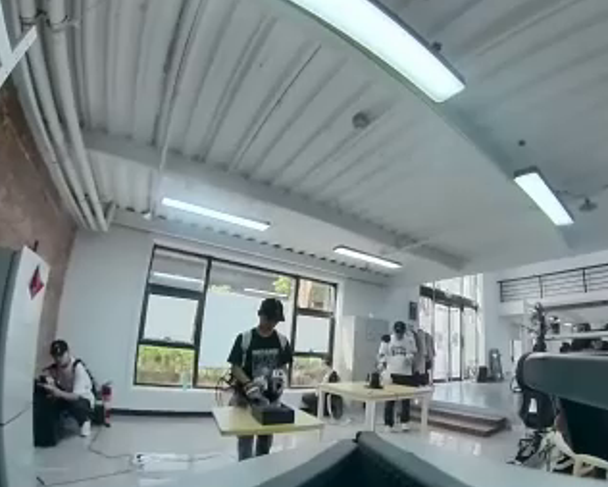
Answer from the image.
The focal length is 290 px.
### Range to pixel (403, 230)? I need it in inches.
153.0

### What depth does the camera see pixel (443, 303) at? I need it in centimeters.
520.7

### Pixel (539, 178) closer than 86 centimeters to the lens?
no

